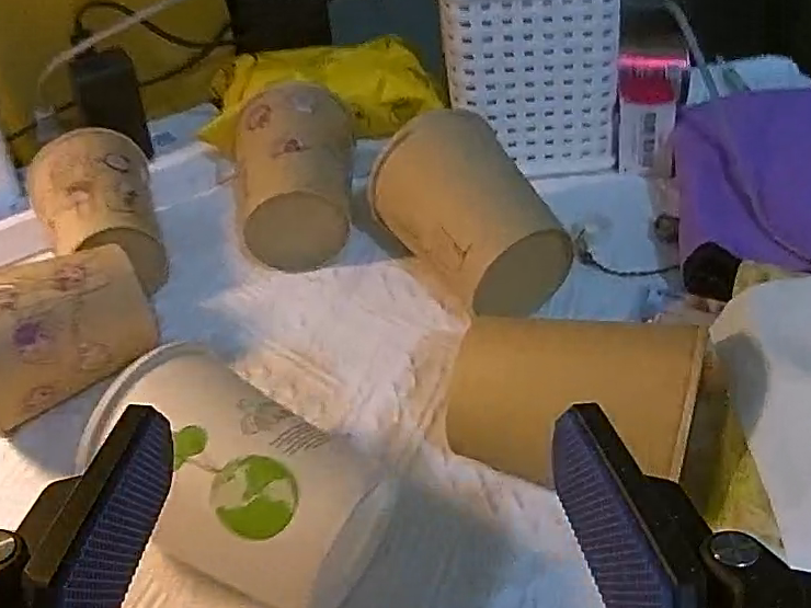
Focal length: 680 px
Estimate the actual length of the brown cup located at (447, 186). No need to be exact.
approx. 10 cm

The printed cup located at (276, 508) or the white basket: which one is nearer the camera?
the printed cup

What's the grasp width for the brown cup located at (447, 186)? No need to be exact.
approx. 6 cm

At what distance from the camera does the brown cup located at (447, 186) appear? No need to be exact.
approx. 29 cm

